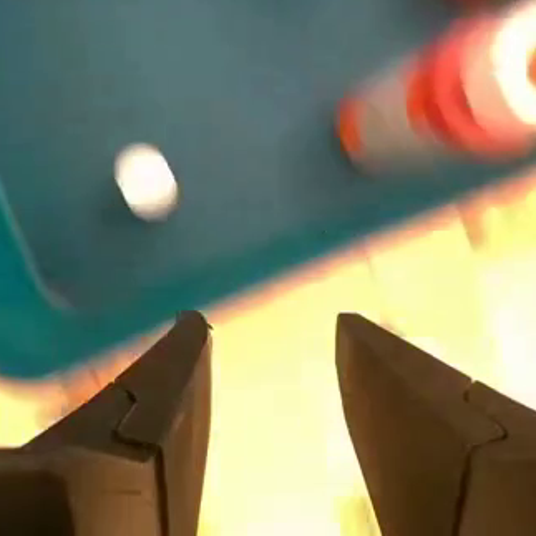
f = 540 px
Once the picture is given a quarter turn to the right, is the small bottle near 495,90 positioned lower or higher than the small white cap near 145,178?
lower

If only the left half of the picture were kept, would the small white cap near 145,178 be cropped out?
no

Hooking the blue tray near 38,52 and towing it leftward across the picture would take it which way, away from the centre or toward the centre?
away from the centre

Which side of the small bottle near 495,90 do I put my fingers on to slide it closer to the gripper, right or left, in the camera view?
right

